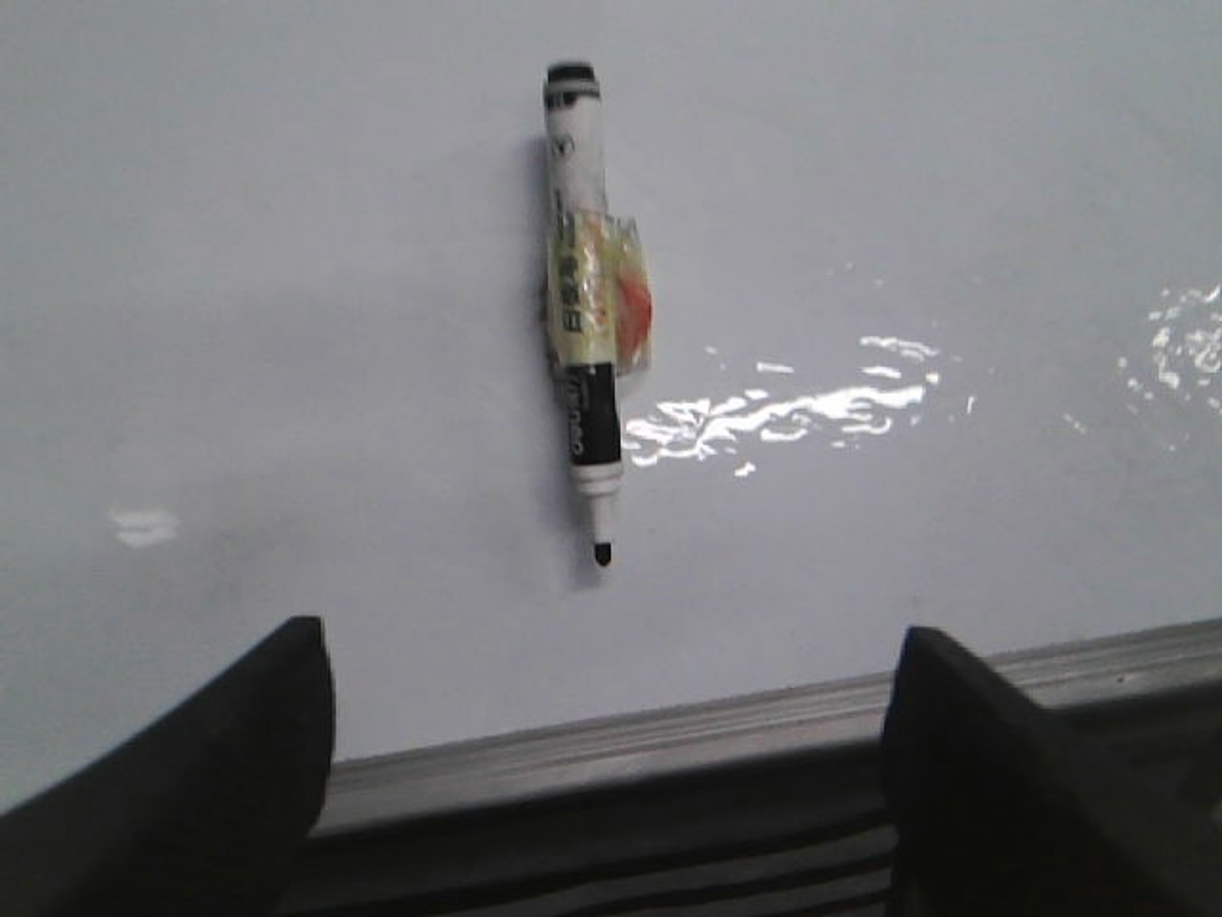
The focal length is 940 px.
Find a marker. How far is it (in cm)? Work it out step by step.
Pixel: (583, 335)
Endpoints: (567, 63), (598, 562)
Size in the image = √((598 − 567)² + (562 − 63)²) = 500 px
True size ≈ 13.2 cm
Distance = focal length × true size / size in the image = 940 × 13.2 / 500 = 24.8 cm
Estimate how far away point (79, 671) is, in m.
0.268
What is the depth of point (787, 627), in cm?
28.1
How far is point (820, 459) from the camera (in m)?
0.279
